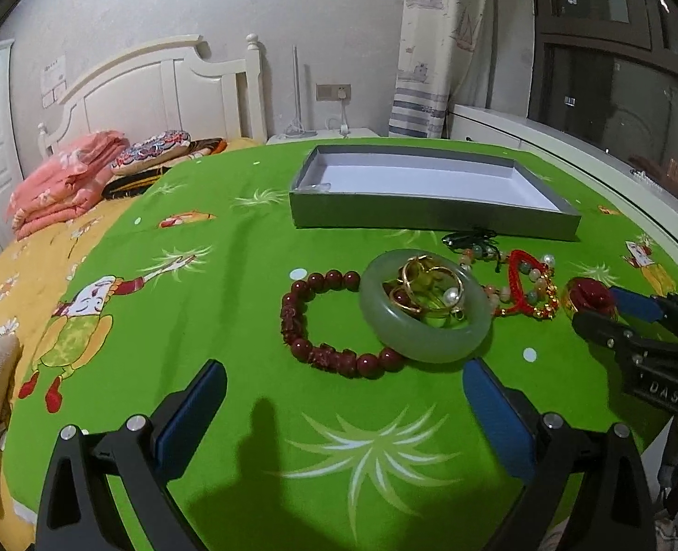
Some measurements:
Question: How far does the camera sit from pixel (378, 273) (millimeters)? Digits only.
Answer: 154

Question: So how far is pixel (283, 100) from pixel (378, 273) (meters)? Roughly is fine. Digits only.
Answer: 1.42

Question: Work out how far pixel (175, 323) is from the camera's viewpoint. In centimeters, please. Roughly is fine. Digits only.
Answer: 17

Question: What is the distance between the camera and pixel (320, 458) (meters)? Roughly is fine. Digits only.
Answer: 0.11

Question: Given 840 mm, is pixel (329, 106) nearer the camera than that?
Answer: No.

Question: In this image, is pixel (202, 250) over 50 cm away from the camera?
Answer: No.

